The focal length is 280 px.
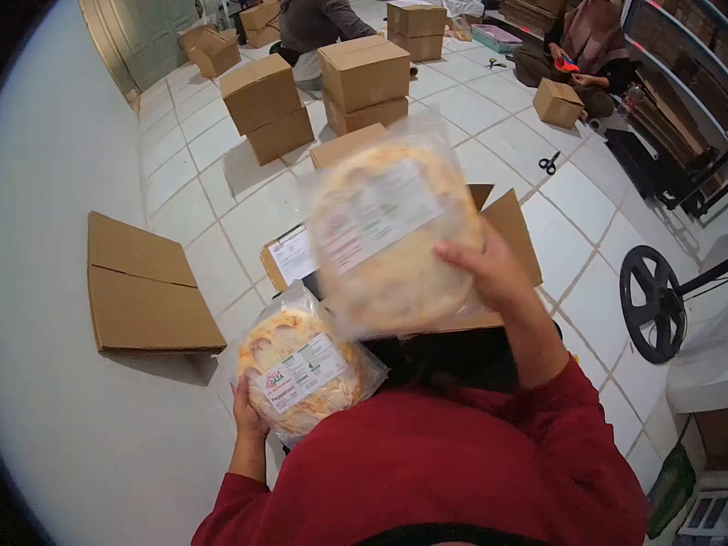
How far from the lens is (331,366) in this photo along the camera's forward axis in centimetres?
41.7

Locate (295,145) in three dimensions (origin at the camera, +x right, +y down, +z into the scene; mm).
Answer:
(-255, -455, 912)

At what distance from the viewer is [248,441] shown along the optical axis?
1.203ft

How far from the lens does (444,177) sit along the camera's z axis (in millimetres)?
255

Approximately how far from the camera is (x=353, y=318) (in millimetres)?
352

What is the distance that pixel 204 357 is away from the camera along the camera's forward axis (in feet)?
2.097

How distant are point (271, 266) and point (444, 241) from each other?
603 mm

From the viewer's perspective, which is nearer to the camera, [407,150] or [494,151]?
[407,150]

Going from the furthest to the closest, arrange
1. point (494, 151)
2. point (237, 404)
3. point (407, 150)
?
point (494, 151) → point (237, 404) → point (407, 150)

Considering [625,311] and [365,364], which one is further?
[625,311]

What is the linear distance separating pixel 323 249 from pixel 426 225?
5.29 inches

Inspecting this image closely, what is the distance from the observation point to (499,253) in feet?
0.822

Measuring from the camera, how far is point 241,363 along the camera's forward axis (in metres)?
0.421

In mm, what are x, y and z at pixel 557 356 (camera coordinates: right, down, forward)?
(208, 91, 242)

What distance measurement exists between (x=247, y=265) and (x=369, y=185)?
0.593m

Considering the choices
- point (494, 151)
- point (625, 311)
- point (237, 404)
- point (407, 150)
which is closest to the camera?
point (407, 150)

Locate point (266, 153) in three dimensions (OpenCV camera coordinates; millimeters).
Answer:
(-347, -414, 872)

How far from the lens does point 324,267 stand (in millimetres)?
351

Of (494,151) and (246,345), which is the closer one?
(246,345)

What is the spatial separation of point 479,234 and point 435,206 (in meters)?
0.051

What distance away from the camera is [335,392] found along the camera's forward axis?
41.3cm

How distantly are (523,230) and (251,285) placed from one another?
0.703 metres

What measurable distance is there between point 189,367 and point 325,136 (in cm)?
88.7
